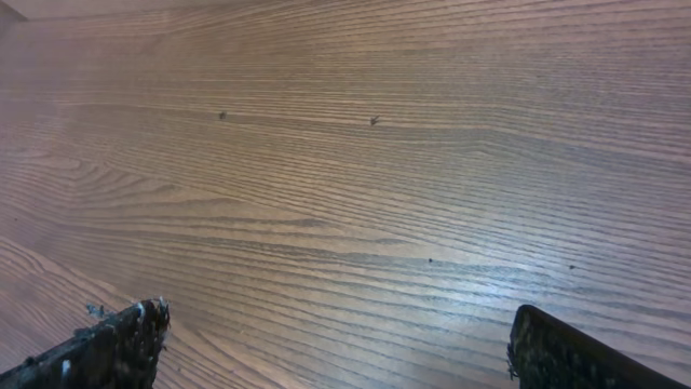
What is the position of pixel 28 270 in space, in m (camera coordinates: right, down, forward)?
(-0.381, 0.095, 0.421)

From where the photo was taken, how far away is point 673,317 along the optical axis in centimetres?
19.7

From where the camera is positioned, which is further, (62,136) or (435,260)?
(62,136)

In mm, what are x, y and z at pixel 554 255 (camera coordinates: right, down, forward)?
(139, 41, 228)

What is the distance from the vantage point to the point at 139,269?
356mm

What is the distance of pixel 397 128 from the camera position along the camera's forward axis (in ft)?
1.00

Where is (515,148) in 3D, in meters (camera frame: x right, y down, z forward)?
(0.130, -0.033, 0.262)

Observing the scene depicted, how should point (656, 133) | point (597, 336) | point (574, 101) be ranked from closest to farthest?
point (597, 336), point (656, 133), point (574, 101)

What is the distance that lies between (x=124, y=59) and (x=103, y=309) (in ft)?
1.19

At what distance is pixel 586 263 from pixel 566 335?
0.18 meters

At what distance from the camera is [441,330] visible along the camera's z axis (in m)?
0.24

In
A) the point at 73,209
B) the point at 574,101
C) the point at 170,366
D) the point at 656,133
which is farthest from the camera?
the point at 73,209

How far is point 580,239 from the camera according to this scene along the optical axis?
22.6 cm

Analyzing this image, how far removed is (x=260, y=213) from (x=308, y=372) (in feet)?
0.46

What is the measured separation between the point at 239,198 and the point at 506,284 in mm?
243

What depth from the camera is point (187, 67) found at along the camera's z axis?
45.1cm

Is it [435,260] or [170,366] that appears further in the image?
[170,366]

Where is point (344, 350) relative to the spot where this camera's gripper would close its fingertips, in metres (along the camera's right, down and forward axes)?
(0.002, 0.080, 0.160)

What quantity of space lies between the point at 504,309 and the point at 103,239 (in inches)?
16.21

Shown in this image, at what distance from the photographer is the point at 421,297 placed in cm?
24.9

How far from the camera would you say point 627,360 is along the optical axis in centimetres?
6.5

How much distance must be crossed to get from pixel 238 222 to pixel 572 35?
1.069ft

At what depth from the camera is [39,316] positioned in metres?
0.39

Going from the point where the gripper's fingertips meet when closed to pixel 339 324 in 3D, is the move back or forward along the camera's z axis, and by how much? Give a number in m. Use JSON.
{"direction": "forward", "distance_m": 0.168}

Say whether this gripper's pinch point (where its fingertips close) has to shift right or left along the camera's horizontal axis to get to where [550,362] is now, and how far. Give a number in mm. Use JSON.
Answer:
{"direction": "right", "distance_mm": 47}

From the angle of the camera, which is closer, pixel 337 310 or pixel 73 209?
pixel 337 310

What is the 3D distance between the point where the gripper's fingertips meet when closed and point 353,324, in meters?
0.18
